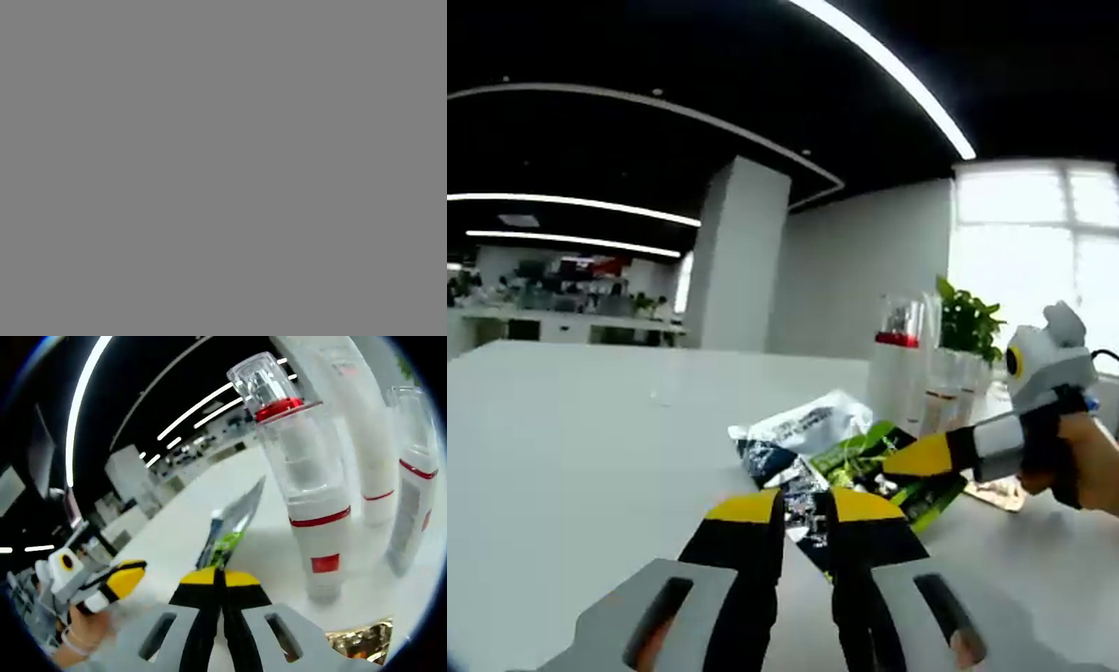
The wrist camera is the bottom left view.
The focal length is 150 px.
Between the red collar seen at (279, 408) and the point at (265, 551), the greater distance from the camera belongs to the point at (265, 551).
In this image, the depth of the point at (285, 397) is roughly 6.5 centimetres.
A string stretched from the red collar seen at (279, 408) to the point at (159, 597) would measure 24.4 centimetres.
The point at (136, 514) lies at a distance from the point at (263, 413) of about 216.7 centimetres.
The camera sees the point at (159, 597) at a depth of 16.5 centimetres.
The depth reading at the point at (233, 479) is 44.6 centimetres.
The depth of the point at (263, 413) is 8.0 centimetres.
